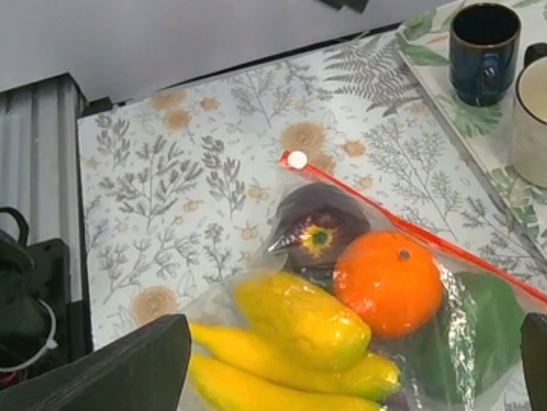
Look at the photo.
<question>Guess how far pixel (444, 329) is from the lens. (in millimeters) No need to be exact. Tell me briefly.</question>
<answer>The camera is 377 mm from pixel (444, 329).</answer>
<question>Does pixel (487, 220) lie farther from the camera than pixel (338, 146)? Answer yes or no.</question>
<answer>No.</answer>
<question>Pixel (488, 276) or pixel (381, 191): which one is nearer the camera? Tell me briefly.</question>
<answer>Pixel (488, 276) is the nearer one.</answer>
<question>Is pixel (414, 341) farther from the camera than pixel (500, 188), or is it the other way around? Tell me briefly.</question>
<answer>Pixel (500, 188) sits farther back.</answer>
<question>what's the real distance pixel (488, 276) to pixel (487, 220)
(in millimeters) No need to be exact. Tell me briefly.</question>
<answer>Around 124 mm.</answer>
